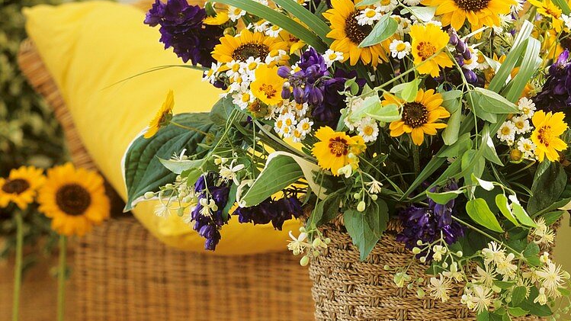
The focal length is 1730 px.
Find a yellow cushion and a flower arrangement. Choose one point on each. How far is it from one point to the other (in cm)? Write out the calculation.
Yellow cushion: at (126, 104), depth: about 260.2 cm
Flower arrangement: at (426, 101), depth: about 161.5 cm
Difference in the image plane: about 44.7 cm
Depth difference = 260.2 - 161.5 = 98.7 cm
Total distance = sqrt(difference in the image plane^2 + depth difference^2) = sqrt(44.7^2 + 98.7^2) = 108.4 cm
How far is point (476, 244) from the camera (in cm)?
166.2
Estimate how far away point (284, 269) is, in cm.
252.6
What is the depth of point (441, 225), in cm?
161.1
